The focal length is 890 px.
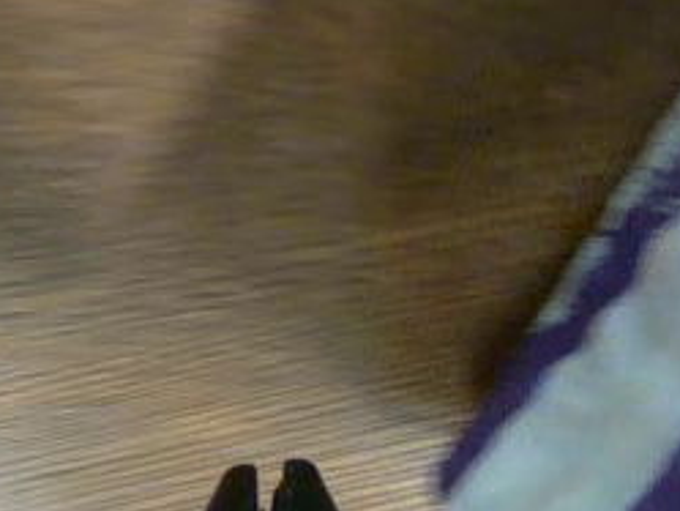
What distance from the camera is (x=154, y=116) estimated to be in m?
0.109

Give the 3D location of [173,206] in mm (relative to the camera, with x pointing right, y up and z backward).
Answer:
(-22, 7, -115)

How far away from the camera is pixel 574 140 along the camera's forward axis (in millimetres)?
118

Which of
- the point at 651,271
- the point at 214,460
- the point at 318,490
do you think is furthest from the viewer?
the point at 214,460

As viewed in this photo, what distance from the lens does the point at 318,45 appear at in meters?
0.107

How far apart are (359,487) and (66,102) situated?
0.074 metres

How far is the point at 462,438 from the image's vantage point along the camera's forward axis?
0.136 metres

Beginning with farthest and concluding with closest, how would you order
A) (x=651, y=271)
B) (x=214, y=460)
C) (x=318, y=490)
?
(x=214, y=460), (x=651, y=271), (x=318, y=490)

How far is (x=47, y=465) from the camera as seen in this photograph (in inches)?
5.18

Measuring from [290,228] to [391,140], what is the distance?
1.8cm

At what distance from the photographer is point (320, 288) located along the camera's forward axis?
0.406 feet

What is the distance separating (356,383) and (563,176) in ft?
0.137

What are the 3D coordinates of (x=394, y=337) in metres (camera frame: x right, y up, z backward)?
(0.008, -0.012, -0.129)

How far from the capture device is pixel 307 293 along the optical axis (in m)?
0.124

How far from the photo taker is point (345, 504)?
0.466 feet

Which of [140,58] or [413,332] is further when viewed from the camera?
[413,332]

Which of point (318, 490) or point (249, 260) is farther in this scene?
point (249, 260)

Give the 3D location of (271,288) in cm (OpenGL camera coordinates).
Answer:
(-1.0, -0.4, -12.3)

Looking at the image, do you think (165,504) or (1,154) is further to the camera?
(165,504)

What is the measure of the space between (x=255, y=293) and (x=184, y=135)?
0.025 m

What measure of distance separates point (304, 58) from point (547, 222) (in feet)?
0.134

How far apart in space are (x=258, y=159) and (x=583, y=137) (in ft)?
0.140

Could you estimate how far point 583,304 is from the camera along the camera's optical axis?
121mm
